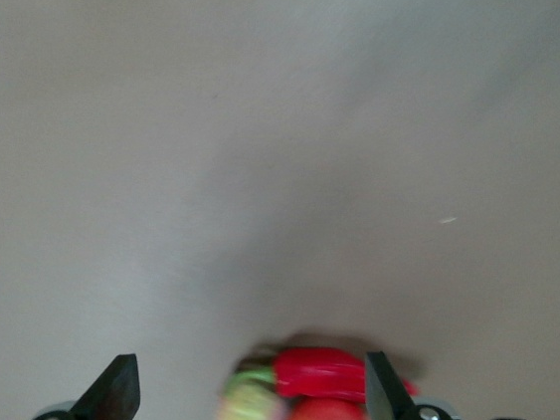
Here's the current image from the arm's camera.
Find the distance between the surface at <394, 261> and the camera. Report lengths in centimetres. 32.8
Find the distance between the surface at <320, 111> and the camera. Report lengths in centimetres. 29.5
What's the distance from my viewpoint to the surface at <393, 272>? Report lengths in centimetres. 33.2
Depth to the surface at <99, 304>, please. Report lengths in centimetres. 36.9
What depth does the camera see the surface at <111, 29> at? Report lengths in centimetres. 28.9
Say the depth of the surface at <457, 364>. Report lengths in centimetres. 35.5
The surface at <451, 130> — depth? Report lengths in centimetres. 29.0
